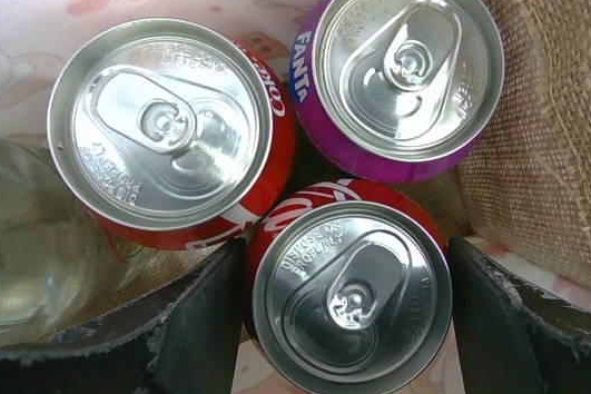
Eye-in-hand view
[request] Estimate the true distance between the purple Fanta can near x=396, y=74 and the red Coke can near x=171, y=121.
[reply] Somewhere around 5.9 centimeters.
[request] What gripper opening do I need for the red Coke can near x=171, y=121?
[reply] Probably around 6.0 centimeters.
